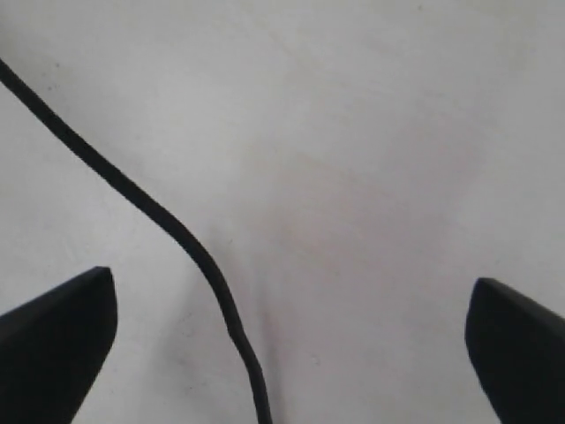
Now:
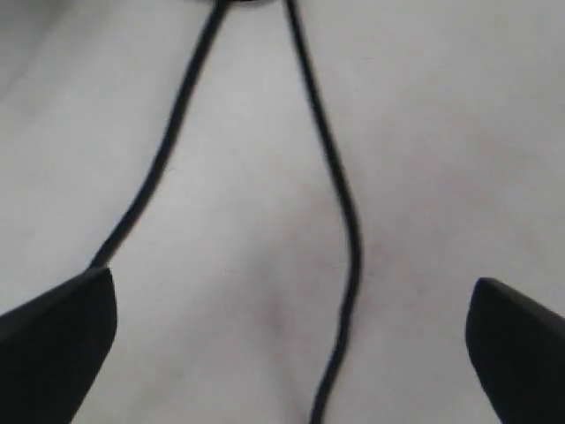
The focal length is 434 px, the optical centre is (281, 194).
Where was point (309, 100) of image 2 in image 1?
out of view
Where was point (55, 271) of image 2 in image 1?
out of view
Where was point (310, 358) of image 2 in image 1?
out of view
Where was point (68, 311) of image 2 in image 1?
on the gripper
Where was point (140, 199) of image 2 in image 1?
out of view
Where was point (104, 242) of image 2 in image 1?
out of view
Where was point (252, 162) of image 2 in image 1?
out of view
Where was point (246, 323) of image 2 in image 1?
out of view
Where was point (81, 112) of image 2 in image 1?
out of view
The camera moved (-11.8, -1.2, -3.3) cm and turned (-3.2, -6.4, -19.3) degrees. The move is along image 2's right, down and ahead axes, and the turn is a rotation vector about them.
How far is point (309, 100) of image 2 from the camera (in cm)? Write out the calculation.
Match in image 1: out of view, so can't triangulate
Depth ≈ 25.6 cm
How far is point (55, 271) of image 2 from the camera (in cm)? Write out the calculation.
Match in image 1: out of view, so can't triangulate
Depth ≈ 25.8 cm
